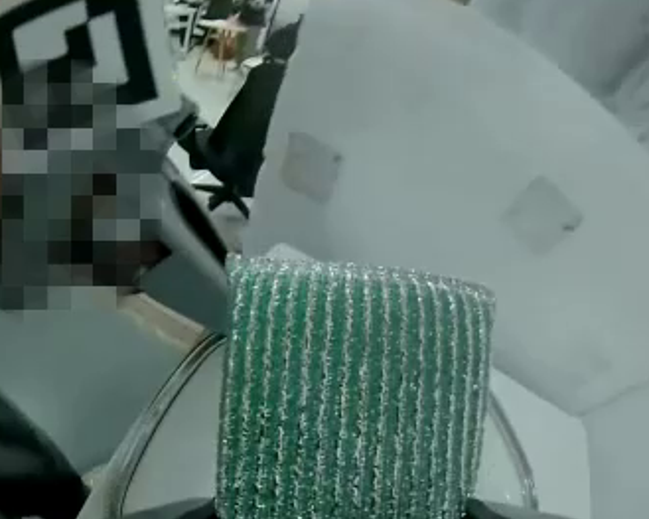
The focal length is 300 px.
In camera coordinates, the spot at <511, 222> has a depth of 24.0 centimetres.
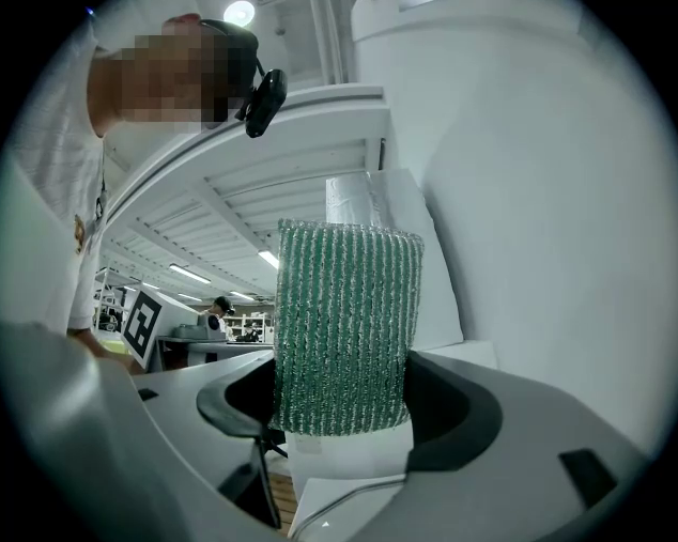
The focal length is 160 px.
In camera coordinates, the spot at <217, 278> has a depth of 342.5 centimetres.
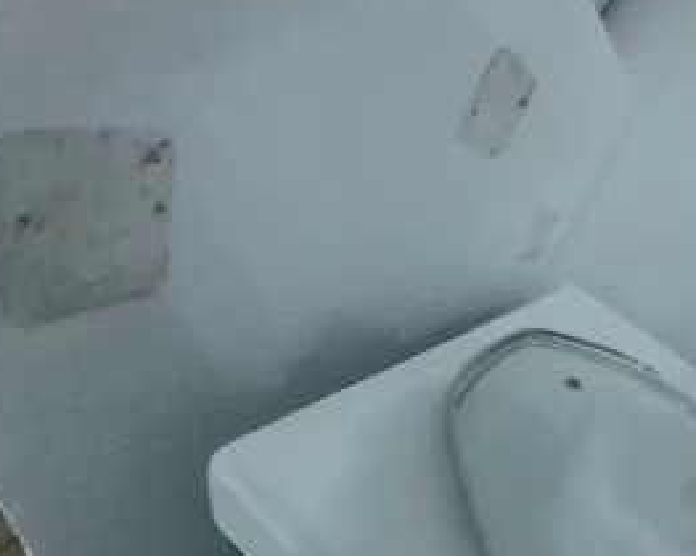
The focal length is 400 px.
In camera coordinates, the spot at <504, 178> has a depth of 27.3 centimetres.
